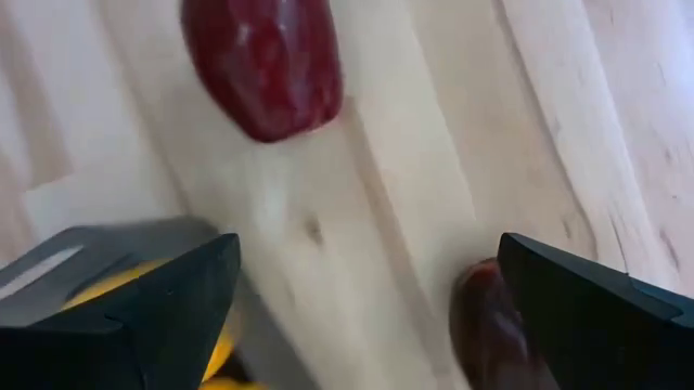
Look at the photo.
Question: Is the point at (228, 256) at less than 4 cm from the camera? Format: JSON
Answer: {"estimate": false}

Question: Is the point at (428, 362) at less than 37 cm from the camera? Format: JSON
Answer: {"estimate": true}

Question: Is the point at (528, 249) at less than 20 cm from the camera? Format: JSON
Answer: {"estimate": true}

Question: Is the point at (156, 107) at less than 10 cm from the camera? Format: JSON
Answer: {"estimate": false}

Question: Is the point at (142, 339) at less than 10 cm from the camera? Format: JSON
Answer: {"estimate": true}

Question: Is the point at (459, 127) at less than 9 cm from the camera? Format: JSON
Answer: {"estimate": false}

